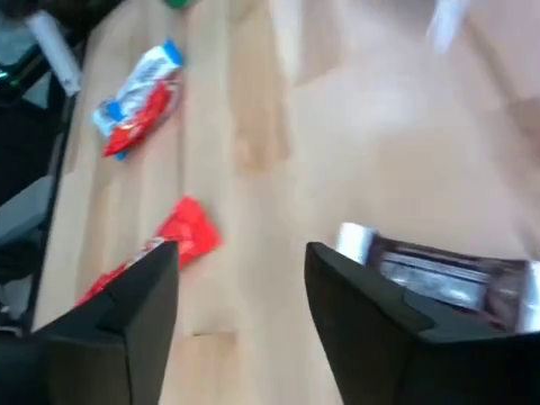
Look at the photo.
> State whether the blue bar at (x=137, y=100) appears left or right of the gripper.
left
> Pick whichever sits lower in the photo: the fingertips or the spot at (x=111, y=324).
the spot at (x=111, y=324)
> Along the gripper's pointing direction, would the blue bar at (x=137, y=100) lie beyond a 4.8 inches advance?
yes
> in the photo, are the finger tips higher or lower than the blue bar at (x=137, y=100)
lower
